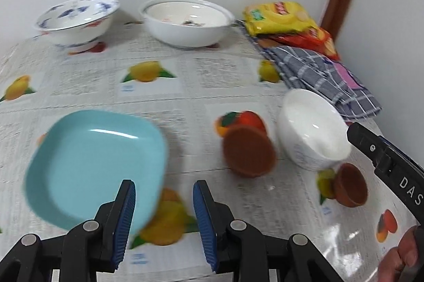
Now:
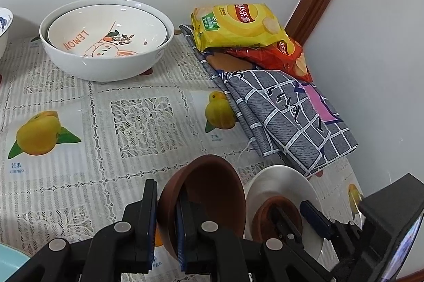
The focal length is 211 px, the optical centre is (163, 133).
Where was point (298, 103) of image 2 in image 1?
[327, 71]
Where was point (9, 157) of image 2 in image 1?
[121, 82]
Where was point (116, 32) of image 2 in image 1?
[190, 21]
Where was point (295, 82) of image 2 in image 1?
[324, 57]
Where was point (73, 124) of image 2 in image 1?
[169, 68]
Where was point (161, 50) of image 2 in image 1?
[226, 28]
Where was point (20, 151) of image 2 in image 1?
[131, 79]
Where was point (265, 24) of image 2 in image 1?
[297, 15]
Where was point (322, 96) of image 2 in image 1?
[349, 71]
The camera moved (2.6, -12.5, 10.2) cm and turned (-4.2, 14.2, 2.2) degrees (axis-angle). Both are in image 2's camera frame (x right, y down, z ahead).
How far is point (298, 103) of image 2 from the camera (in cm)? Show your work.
In image 1: (327, 71)
Lens distortion: too large to triangulate
Depth by eye ≈ 31.5 cm
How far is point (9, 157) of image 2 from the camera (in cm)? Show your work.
In image 1: (121, 82)
Lens distortion: too large to triangulate
Depth by eye ≈ 18.7 cm
